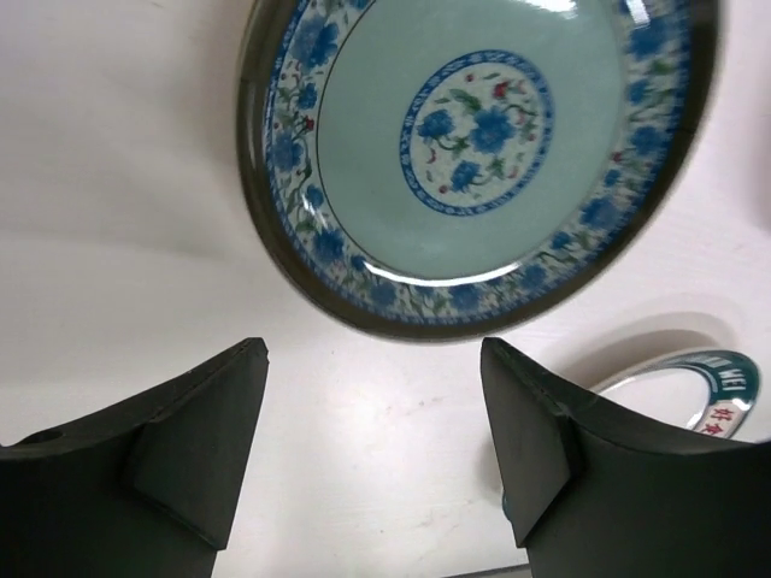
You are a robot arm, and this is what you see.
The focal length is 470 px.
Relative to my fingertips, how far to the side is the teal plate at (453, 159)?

Right: 2.7 cm.

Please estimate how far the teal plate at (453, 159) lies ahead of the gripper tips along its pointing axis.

5.0 cm.

